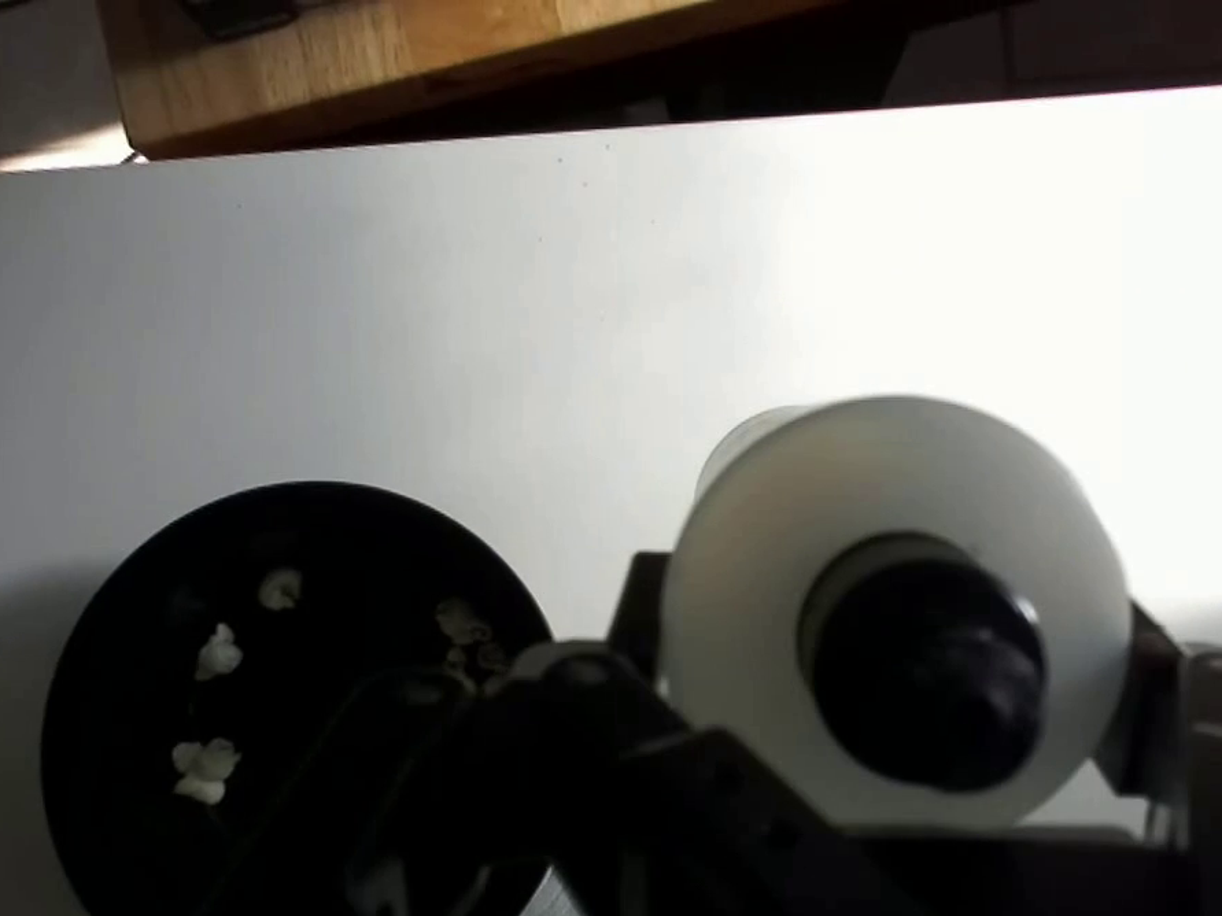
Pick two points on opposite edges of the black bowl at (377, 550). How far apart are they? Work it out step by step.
Physical size ≈ 17.0 cm
Edge pixels: (54, 838), (439, 513)
Apparent size = √((439 − 54)² + (838 − 513)²) = 504 px
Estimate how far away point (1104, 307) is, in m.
0.401
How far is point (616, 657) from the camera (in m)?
0.125
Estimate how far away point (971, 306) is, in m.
0.402
